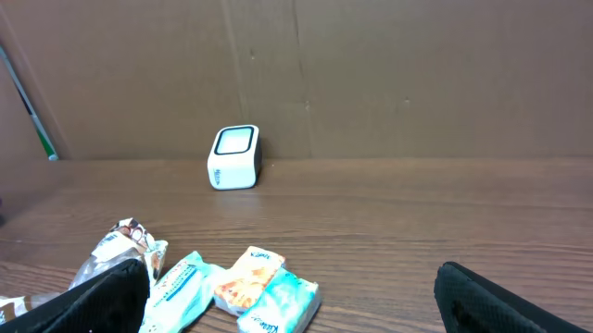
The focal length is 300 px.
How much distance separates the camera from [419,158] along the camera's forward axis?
597mm

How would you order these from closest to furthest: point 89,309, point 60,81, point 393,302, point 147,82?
point 89,309
point 393,302
point 147,82
point 60,81

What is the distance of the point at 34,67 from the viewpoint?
0.795 m

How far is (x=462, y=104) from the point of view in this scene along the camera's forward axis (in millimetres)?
537

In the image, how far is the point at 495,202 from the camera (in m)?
0.433

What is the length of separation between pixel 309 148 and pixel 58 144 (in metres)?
0.782

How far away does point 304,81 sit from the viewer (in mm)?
601

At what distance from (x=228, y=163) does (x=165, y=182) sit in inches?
7.29

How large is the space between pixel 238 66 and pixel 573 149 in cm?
63.8

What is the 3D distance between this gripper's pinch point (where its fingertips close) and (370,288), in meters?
0.260

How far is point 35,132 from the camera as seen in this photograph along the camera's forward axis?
907 mm

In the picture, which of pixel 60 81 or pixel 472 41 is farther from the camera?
pixel 60 81

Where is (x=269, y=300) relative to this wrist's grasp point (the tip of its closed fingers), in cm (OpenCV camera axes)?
(-2.3, 9.3, 18.9)

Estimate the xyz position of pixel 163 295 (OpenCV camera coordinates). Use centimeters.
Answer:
(-13.6, 13.6, 31.2)

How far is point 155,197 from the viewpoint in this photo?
0.583 m

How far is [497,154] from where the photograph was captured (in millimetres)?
558

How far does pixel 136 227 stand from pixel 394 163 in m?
0.456

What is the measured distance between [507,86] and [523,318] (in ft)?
1.872

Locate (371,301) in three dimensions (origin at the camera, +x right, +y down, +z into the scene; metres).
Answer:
(0.079, 0.139, 0.305)

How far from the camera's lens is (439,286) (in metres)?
0.093

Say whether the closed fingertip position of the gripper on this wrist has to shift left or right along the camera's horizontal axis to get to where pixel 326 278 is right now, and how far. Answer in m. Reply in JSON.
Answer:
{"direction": "right", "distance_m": 0.037}

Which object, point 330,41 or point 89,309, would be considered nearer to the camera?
point 89,309

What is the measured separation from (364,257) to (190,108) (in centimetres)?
53.4

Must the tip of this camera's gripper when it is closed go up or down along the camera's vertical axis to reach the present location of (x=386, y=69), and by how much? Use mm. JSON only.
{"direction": "up", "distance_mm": 209}

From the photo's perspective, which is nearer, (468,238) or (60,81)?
(468,238)

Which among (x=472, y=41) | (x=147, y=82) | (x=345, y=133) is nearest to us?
(x=472, y=41)

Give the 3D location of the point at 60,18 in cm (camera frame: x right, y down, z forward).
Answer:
(-55.1, -34.9, 70.3)
